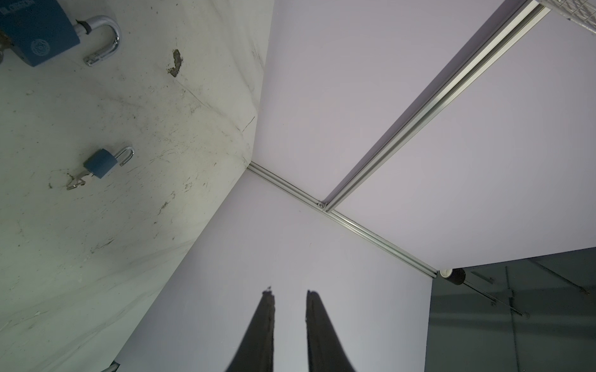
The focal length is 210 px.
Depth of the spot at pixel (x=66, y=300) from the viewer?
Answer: Seen from the camera, the spot at pixel (x=66, y=300) lies at a depth of 287 millimetres.
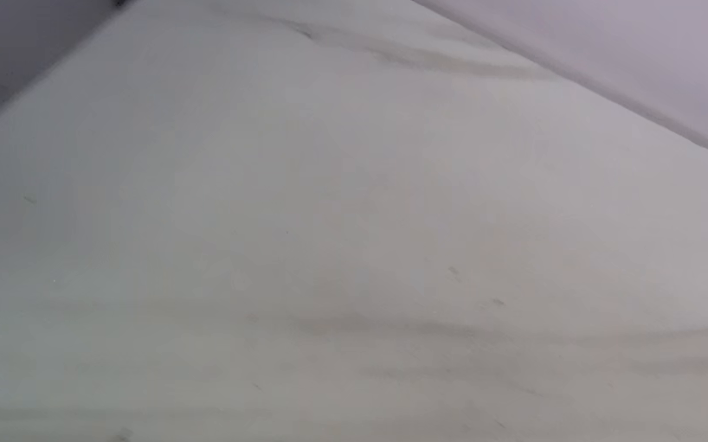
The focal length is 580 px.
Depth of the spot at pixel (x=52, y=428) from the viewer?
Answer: Seen from the camera, the spot at pixel (x=52, y=428) lies at a depth of 318 millimetres.
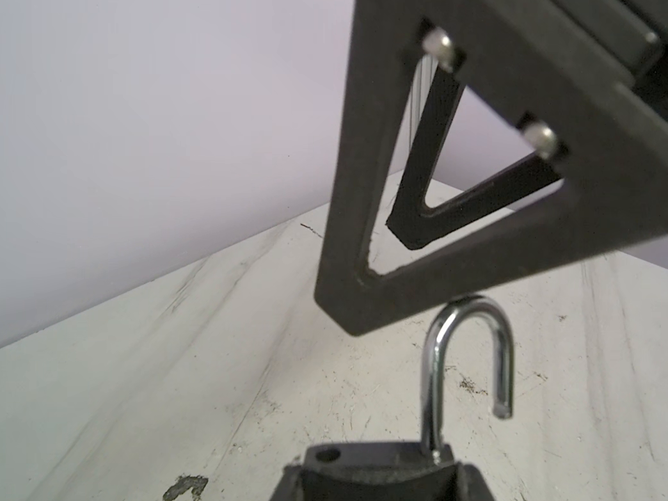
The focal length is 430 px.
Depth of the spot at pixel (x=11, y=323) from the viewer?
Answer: Seen from the camera, the spot at pixel (x=11, y=323) lies at a depth of 515 millimetres.
